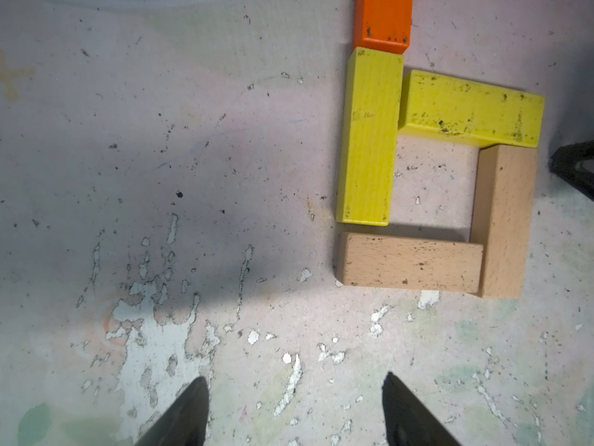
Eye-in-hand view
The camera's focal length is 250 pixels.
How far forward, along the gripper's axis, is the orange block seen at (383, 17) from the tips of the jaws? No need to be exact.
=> Approx. 11 cm
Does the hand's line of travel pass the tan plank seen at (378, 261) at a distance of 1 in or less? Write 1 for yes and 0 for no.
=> 0
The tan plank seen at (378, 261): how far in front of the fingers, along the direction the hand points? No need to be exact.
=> Approx. 6 cm
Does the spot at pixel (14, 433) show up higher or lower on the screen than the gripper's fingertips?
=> Lower
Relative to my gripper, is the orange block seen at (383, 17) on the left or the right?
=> Right
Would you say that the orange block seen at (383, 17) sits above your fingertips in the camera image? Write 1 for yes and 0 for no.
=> 1
